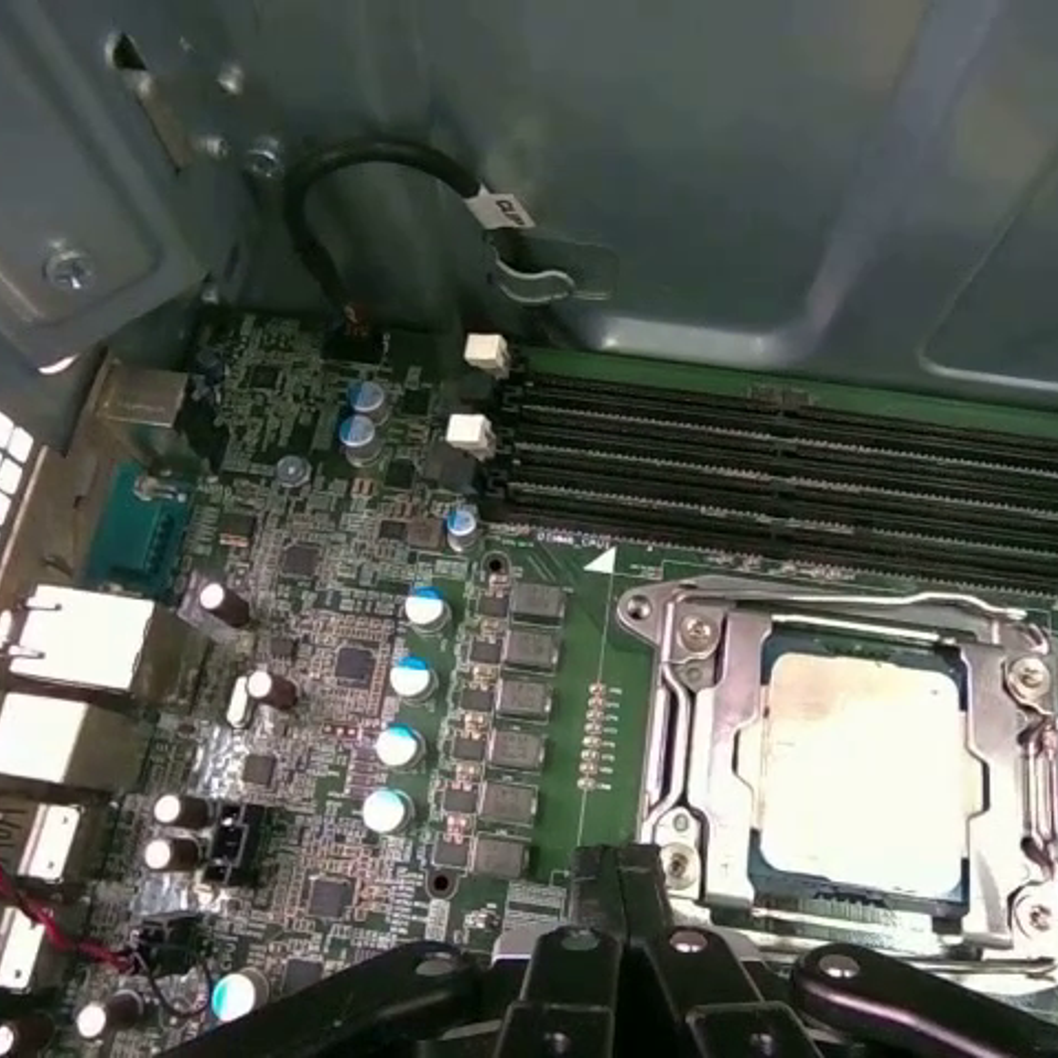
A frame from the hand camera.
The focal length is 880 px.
If you swept your gaze across the photo from one side edge to the other, which edge, left or right, should you start from to reach the metal-framed socket at (688, 706) as late as possible?
left
Keeping the cpu at (854, 761) visible while masking the metal-framed socket at (688, 706), from which side of the image should a card slide in: right or left?
left
From the viewpoint of someone looking back toward the camera, is the cpu at (854, 761) on their left or right?
left
